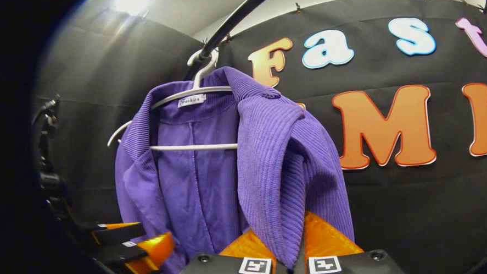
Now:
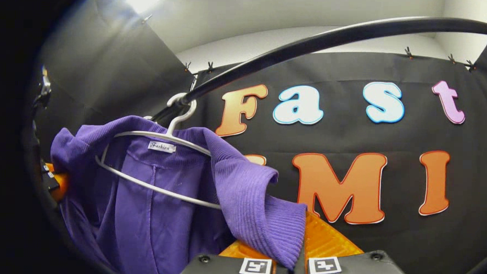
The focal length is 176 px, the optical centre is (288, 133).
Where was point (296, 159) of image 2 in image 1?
[335, 100]
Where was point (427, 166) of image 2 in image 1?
[471, 99]
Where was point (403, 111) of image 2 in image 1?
[434, 43]
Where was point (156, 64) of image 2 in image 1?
[173, 48]
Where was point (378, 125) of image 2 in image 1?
[412, 57]
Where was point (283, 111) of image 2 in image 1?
[312, 57]
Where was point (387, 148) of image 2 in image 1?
[427, 80]
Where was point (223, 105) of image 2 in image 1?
[251, 65]
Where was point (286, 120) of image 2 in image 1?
[317, 64]
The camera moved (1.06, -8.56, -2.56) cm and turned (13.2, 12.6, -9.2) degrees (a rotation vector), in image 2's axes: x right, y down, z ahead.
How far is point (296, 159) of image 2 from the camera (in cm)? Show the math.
Same point in image 1: (335, 100)
Lens distortion: too large to triangulate
Depth by eye ≈ 68.4 cm
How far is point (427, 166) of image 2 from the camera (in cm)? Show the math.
Same point in image 1: (471, 99)
Lens distortion: too large to triangulate
Depth by eye ≈ 53.1 cm
